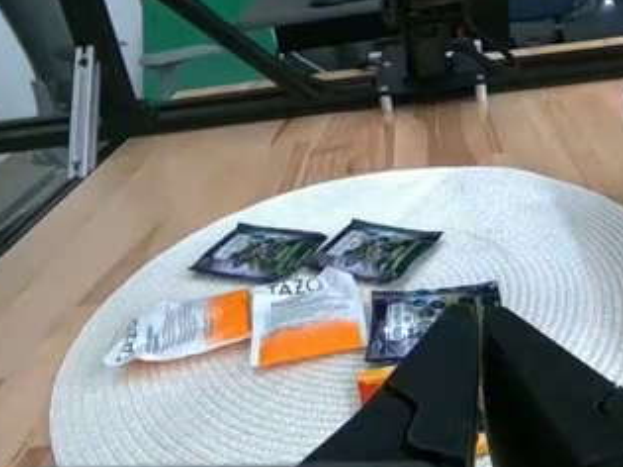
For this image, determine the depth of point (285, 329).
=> Looks like 15.0 inches.
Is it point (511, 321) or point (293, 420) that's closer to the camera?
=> Point (511, 321), it seems.
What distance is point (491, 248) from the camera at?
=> 16.4 inches, roughly.
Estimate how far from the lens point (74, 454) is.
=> About 13.2 inches.
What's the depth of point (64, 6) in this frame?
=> 28.3 inches or so.
